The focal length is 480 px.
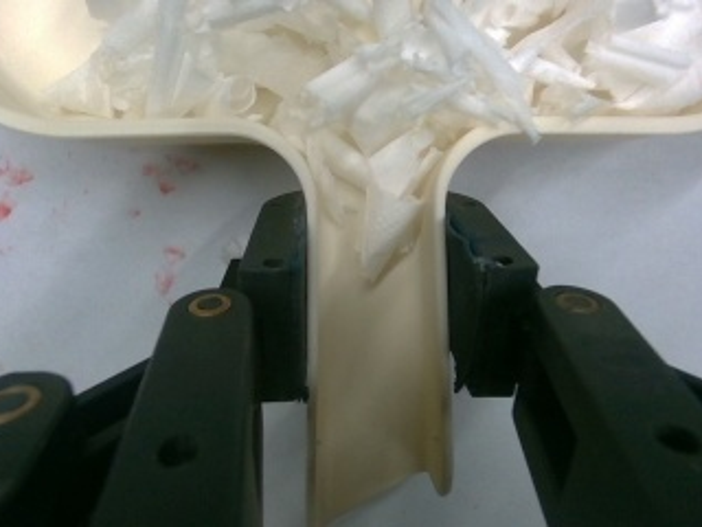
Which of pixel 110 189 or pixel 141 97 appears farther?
pixel 110 189

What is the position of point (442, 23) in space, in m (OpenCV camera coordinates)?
(0.016, -0.041, 0.082)

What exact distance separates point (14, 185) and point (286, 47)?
0.246 feet

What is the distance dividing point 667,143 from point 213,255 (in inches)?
4.35

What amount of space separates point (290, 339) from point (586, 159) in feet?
0.28

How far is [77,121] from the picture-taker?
0.264 ft

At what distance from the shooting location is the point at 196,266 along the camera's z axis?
0.11m

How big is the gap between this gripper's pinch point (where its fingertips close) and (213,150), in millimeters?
42

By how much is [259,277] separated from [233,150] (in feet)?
0.18

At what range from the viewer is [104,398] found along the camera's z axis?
0.200ft

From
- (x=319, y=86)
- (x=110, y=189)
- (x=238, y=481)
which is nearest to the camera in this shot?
(x=238, y=481)

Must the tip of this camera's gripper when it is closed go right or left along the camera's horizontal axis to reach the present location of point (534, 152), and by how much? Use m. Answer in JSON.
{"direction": "right", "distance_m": 0.040}

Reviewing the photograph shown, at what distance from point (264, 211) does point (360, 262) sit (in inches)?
0.80

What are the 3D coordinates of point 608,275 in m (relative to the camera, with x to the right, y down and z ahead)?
(0.062, 0.003, 0.115)

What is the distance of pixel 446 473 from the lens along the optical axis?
87 mm

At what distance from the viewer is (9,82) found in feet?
0.30

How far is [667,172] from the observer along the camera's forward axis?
0.11 meters

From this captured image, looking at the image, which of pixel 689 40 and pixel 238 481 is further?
pixel 689 40

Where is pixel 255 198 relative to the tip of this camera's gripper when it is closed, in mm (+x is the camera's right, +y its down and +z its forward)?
(-26, -11, 4)

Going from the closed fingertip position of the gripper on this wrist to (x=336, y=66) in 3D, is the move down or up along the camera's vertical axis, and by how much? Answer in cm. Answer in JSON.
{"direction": "up", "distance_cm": 3.0}

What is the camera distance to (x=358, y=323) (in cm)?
9.3

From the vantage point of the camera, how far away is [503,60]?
84mm

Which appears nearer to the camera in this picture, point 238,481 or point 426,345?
point 238,481

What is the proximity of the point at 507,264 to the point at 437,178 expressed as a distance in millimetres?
21

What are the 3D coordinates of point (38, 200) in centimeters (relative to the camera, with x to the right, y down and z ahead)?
(-7.4, -1.5, 11.1)

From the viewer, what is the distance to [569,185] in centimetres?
11.3

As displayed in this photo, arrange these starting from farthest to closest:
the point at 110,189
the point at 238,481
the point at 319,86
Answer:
1. the point at 110,189
2. the point at 319,86
3. the point at 238,481
